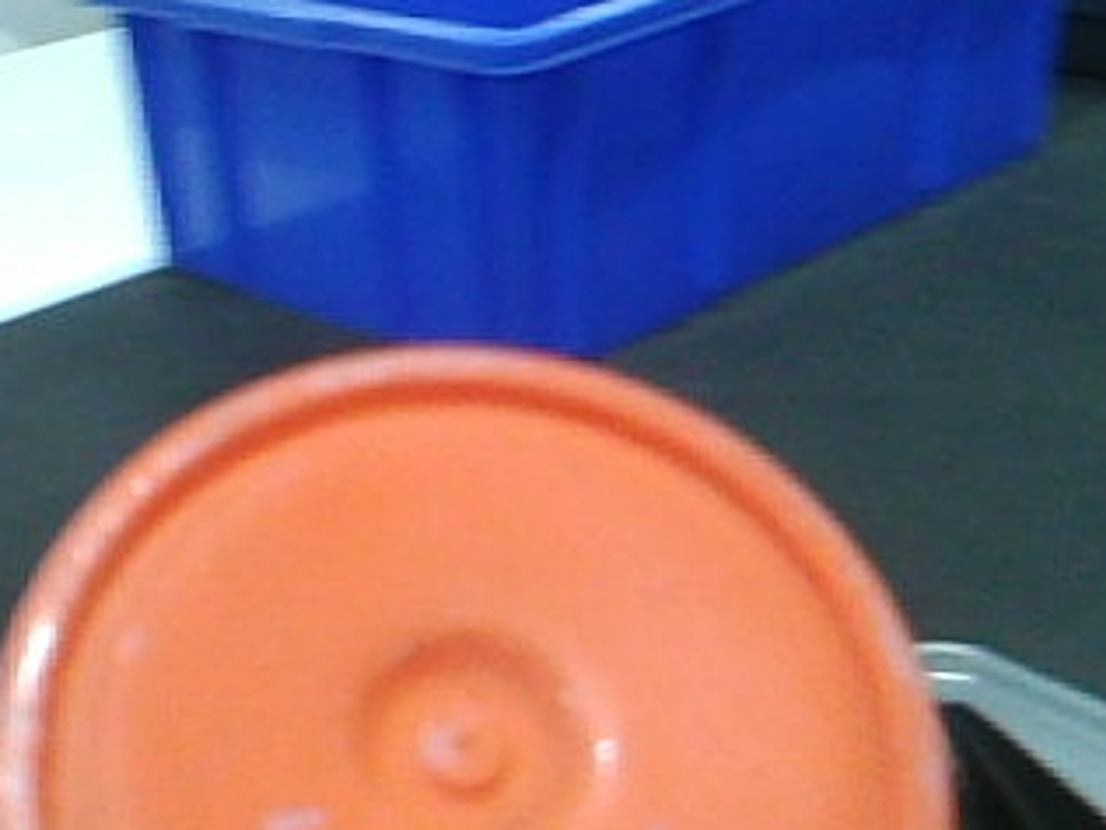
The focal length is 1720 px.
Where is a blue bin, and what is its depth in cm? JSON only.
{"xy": [544, 106], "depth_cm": 76.1}
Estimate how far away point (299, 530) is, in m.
0.10
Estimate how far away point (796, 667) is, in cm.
9.5
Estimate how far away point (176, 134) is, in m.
0.97
